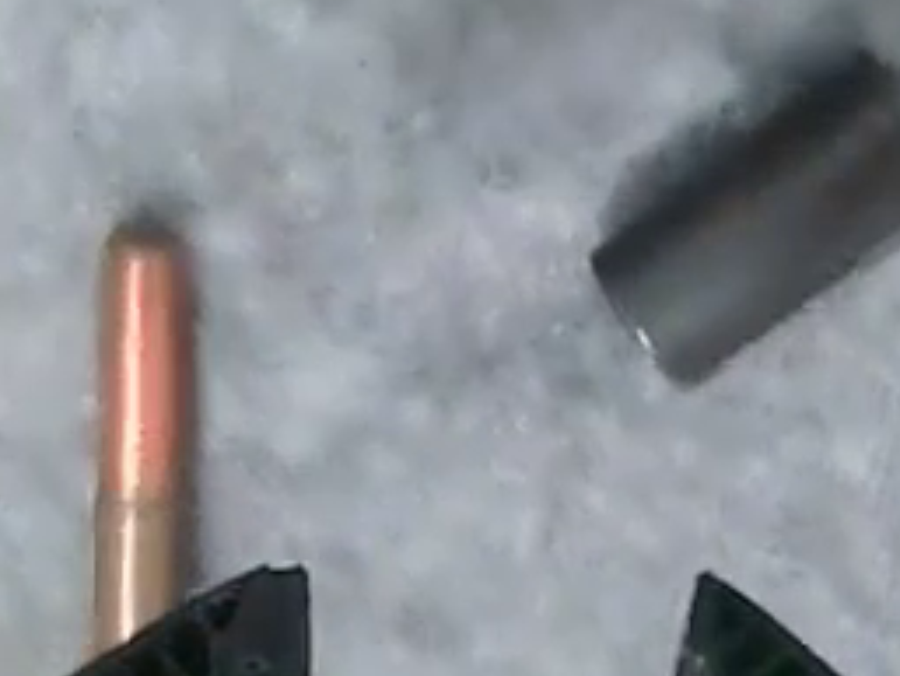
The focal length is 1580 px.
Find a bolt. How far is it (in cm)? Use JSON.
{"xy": [138, 436], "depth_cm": 17.0}
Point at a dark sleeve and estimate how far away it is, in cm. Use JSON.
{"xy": [782, 215], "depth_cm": 15.1}
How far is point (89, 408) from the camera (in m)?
0.18
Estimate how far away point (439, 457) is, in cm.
17.9
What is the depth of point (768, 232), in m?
0.15
